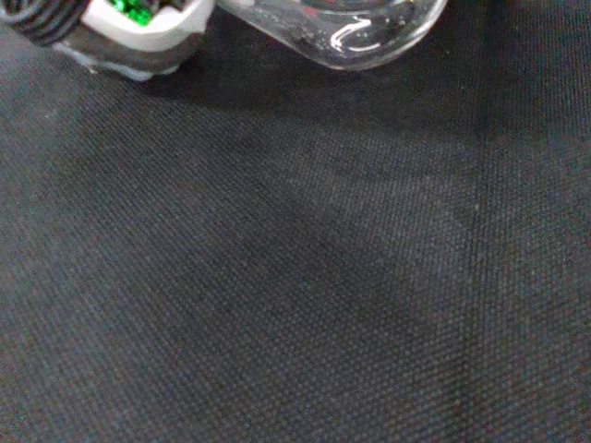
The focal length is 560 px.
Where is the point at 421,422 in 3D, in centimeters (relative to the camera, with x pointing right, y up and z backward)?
(1.6, -2.6, -7.3)

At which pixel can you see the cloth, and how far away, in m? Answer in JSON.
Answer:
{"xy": [276, 295], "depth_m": 0.086}

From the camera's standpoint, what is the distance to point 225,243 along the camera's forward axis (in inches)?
3.65

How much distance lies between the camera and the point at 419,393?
7.6cm

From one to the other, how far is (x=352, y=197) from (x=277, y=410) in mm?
38

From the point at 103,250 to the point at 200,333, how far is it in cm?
2.3

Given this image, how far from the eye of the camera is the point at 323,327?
0.083 metres

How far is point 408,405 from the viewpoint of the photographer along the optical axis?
0.075m

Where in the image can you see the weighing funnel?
(361, 27)

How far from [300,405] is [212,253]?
0.029 meters

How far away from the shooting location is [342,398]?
7.6cm

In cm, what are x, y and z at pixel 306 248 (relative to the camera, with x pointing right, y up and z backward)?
(0.1, -0.4, -9.1)

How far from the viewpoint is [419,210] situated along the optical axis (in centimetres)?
9.4

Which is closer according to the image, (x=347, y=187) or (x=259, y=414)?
(x=259, y=414)

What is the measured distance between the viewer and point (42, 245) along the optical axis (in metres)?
0.095

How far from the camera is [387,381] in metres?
0.077

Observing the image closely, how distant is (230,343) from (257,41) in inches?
2.87
